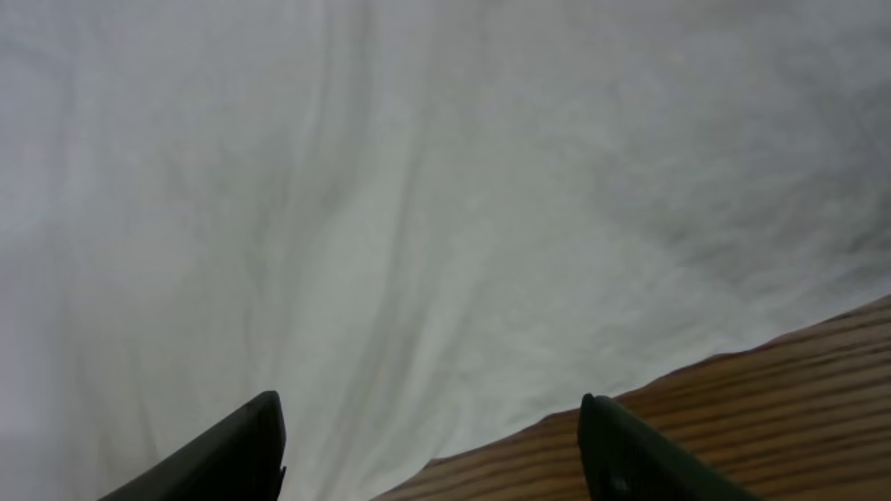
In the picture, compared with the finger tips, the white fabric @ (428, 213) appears higher.
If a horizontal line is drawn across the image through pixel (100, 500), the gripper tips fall above it.
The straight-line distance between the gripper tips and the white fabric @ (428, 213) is 12cm.
